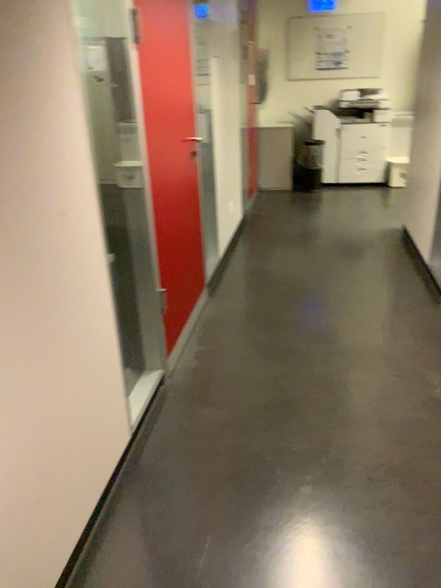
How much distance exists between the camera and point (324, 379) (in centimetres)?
237

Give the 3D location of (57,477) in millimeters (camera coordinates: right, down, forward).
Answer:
(-464, 544, 1390)

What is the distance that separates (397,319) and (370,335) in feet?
0.91

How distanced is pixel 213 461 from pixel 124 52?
1.61 metres

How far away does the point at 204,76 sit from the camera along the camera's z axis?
3.60 meters

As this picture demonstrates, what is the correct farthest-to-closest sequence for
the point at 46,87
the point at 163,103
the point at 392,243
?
the point at 392,243 → the point at 163,103 → the point at 46,87

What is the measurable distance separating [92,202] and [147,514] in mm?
1088

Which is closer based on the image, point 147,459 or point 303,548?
point 303,548

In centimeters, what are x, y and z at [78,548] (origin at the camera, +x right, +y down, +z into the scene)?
(-45, 83, 154)

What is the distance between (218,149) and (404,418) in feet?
8.72

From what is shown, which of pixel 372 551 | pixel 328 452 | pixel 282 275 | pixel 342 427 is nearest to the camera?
pixel 372 551

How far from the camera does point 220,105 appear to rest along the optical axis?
13.1ft

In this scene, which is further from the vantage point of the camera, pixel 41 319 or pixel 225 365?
pixel 225 365

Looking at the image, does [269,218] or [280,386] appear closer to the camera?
[280,386]

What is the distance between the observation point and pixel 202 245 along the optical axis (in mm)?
3346

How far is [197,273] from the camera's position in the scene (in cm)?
322

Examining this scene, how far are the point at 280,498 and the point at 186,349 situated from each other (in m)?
1.13

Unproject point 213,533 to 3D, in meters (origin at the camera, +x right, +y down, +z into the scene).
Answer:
(-0.02, 0.81, 1.60)

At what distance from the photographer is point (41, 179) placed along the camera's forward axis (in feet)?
4.09

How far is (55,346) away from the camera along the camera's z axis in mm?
1354

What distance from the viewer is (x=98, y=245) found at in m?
1.69

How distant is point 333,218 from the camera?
4891mm

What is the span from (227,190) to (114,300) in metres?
2.36
